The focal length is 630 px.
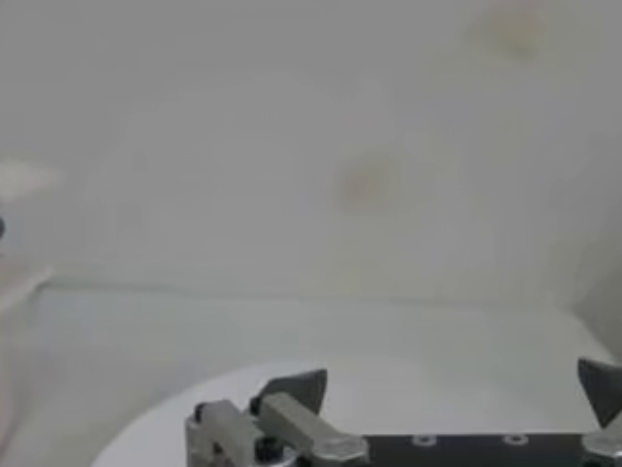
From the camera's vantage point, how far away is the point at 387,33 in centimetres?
68.5

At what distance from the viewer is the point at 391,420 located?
0.48 meters

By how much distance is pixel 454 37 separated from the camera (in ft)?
2.23

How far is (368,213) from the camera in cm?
73.2

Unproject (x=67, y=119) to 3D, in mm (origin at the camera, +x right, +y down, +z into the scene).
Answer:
(-262, -125, 750)

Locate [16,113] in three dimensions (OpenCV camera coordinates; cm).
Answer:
(-31.6, -13.1, 75.3)

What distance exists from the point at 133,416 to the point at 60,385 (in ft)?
0.28

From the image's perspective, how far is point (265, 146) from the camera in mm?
725

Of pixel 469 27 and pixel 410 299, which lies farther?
pixel 410 299

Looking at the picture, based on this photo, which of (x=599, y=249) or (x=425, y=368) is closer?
(x=425, y=368)

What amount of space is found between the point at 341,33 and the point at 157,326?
0.36 m

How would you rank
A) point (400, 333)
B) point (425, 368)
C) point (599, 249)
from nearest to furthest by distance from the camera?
point (425, 368), point (400, 333), point (599, 249)

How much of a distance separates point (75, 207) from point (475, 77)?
470 mm

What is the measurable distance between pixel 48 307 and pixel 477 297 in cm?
47.2

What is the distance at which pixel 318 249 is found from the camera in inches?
29.38

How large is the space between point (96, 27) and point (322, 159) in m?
0.28

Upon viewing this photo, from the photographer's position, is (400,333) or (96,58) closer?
(400,333)

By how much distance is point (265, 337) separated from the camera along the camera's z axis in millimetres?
646

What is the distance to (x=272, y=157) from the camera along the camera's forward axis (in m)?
0.73

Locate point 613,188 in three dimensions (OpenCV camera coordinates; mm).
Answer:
(360, -54, 704)

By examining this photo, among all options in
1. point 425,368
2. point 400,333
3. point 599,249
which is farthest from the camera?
point 599,249

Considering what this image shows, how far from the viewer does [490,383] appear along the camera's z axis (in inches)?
21.59

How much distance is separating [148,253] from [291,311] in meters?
0.18
